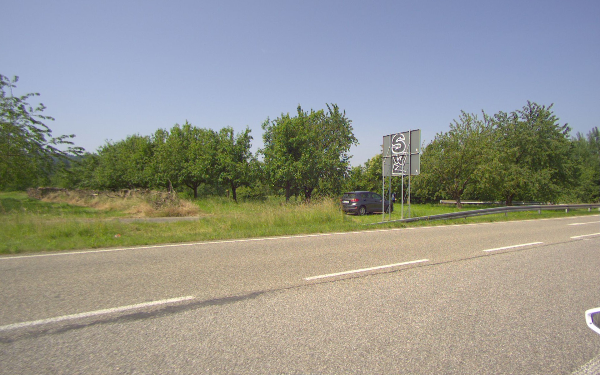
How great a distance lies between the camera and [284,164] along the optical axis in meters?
19.1

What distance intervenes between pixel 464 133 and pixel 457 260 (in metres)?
25.8

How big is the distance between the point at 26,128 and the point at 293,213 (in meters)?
15.8

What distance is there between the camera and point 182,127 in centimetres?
2952

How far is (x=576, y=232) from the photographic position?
11.1m

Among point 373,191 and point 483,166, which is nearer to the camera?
point 483,166

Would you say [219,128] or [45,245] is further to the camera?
[219,128]

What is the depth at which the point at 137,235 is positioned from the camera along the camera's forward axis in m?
8.82

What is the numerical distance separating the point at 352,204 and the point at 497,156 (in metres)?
15.0

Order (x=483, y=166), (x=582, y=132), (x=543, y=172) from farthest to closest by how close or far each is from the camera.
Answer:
(x=582, y=132)
(x=543, y=172)
(x=483, y=166)

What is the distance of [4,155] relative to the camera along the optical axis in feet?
48.7

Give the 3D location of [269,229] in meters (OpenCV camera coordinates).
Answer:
(-1.05, 1.21, 9.82)

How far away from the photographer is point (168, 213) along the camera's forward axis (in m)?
15.1

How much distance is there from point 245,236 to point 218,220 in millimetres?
2708

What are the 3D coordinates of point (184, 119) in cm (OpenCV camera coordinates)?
(-1135, -653, 2970)

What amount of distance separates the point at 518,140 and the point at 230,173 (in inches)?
1038

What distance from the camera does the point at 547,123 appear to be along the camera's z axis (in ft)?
97.3

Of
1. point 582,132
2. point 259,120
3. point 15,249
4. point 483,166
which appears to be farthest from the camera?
point 582,132

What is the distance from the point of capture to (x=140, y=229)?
1057 centimetres

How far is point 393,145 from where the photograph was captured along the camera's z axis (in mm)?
16036

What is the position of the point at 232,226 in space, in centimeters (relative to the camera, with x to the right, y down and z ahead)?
(-244, 121, 1068)

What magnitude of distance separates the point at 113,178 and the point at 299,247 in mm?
33528
